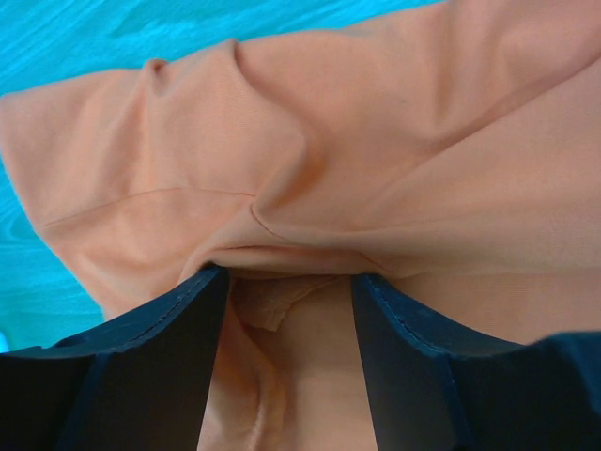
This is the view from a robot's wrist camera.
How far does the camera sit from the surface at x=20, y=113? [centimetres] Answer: approx. 16.8 centimetres
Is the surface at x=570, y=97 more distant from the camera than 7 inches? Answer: no
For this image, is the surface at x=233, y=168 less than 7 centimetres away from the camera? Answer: no
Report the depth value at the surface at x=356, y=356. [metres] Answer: approx. 0.153 metres
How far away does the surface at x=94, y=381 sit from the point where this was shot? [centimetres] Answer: approx. 5.6 centimetres
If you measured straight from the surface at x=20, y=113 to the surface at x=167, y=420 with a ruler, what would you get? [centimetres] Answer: approx. 16.2 centimetres
